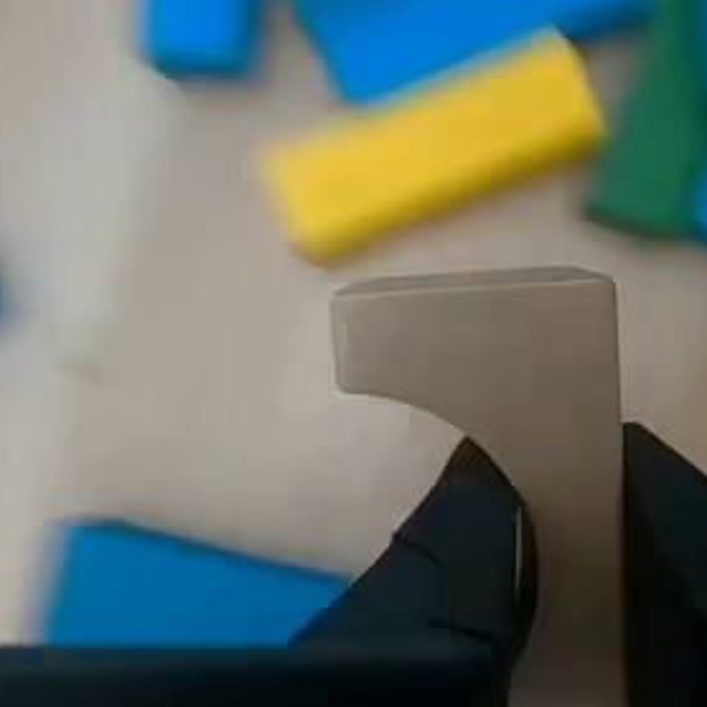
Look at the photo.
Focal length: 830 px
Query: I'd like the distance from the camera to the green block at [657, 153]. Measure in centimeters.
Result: 18.2 cm
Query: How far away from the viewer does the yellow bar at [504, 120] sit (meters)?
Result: 0.183 m
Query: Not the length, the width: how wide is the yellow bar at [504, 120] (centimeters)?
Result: 2.7 cm
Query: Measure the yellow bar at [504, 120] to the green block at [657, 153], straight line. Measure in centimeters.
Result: 3.5 cm
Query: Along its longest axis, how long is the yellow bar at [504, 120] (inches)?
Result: 2.9 in
